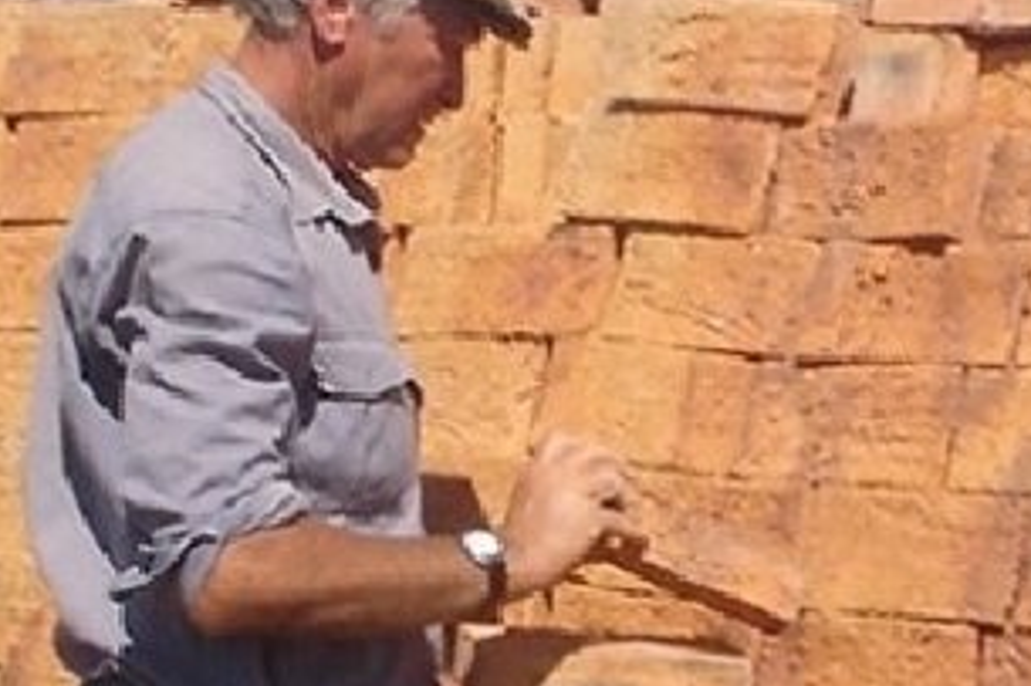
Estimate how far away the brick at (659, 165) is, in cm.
536.7
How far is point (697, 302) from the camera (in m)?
5.309
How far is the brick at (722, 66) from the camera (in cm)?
538.7
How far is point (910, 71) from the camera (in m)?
5.363
